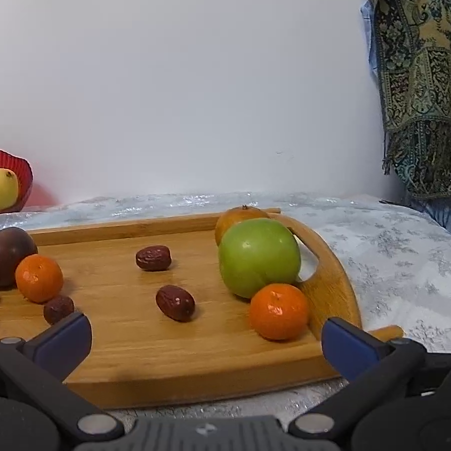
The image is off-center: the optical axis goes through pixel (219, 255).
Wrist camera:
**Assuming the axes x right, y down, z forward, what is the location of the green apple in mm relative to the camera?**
(33, 17, 247)

